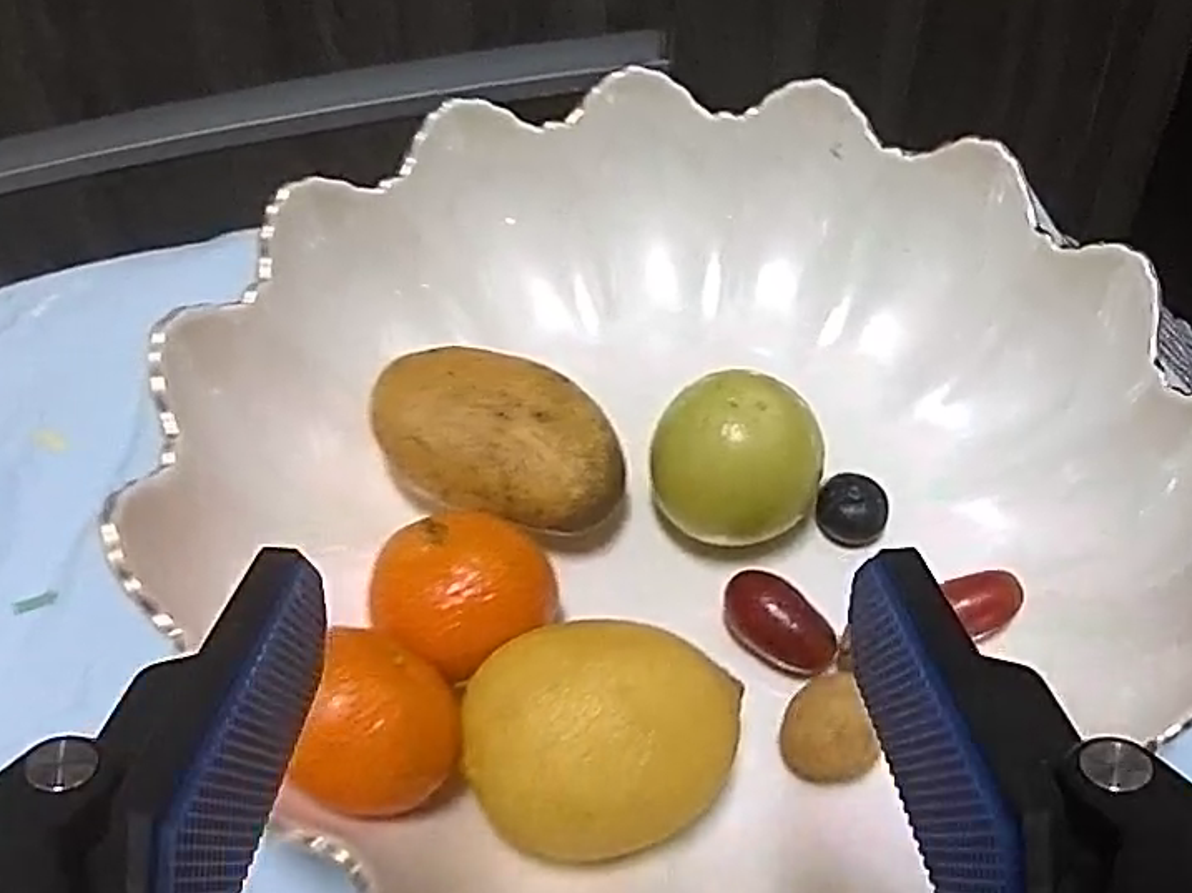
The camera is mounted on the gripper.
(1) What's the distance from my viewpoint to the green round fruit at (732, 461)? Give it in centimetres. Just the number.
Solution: 25.8
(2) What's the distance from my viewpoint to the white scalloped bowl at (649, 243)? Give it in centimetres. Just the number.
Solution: 34.1
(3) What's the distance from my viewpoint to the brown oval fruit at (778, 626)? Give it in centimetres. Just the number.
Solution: 24.3
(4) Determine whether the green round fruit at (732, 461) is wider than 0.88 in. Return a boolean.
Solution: True
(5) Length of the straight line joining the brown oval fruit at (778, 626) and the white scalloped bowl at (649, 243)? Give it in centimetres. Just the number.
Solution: 14.3
